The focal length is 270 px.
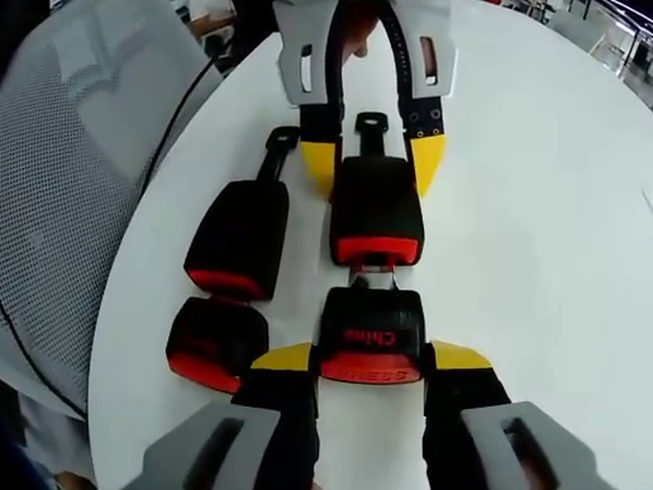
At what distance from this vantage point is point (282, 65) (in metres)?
0.12

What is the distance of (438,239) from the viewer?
0.17 meters

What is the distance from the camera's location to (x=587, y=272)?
0.14 meters

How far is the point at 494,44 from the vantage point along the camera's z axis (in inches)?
14.05

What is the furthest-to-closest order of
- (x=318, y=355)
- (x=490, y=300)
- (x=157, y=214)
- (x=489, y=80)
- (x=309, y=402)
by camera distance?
(x=489, y=80) → (x=157, y=214) → (x=490, y=300) → (x=318, y=355) → (x=309, y=402)

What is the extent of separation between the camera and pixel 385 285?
0.455 feet

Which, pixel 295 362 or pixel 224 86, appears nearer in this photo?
pixel 295 362

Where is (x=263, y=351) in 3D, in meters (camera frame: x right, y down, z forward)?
(-0.033, 0.053, 0.127)

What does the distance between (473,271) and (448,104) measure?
0.20m

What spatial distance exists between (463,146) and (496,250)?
109mm

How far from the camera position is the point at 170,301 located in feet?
0.53

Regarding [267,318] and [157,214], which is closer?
[267,318]

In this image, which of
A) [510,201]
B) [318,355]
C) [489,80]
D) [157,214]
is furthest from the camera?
[489,80]

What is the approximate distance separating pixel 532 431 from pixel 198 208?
0.23 m

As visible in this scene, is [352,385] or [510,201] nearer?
[352,385]

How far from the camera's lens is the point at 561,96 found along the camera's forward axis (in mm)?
261

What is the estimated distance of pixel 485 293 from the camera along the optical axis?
14.3 centimetres

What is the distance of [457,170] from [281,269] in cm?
15.7

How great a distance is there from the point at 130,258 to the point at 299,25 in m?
0.21

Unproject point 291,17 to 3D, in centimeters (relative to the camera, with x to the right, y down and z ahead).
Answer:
(-2.2, -11.4, 9.9)

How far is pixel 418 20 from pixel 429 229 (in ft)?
0.43

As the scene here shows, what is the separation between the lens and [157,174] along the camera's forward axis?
0.23 meters

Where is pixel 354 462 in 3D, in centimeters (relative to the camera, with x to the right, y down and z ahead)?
(1.0, 11.2, 10.4)
